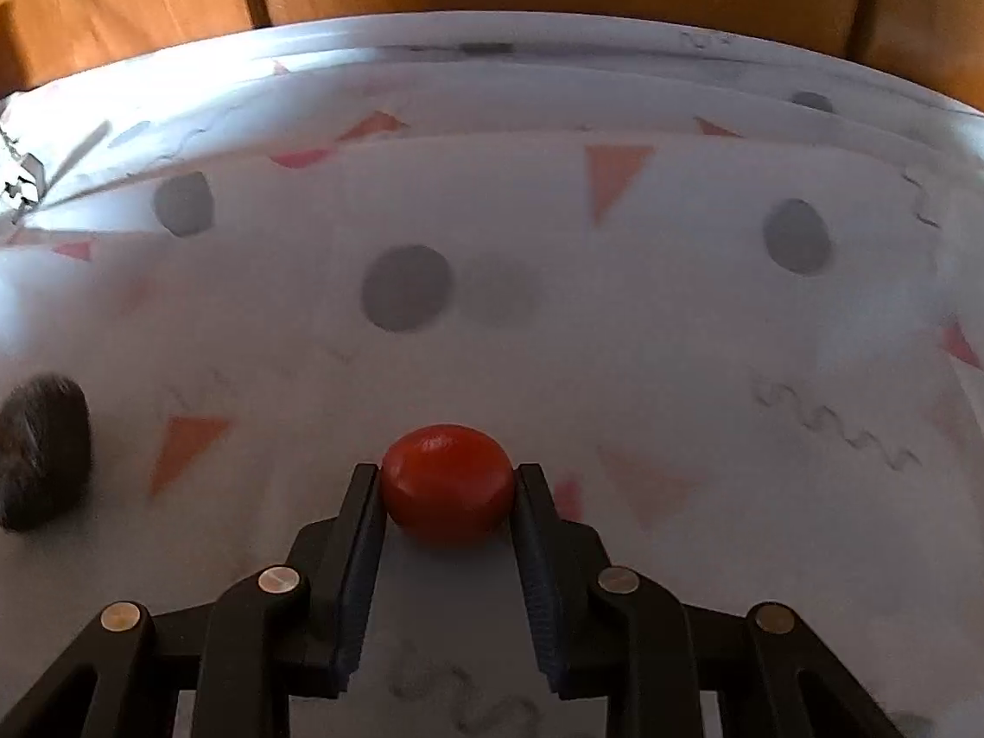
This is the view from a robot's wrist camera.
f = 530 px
1. What's the grasp width for the small red tomato at column 446, row 476? [cm] Digits only.
2.8
2. Camera-to-small red tomato at column 446, row 476 range? [cm] Digits only.
10.7
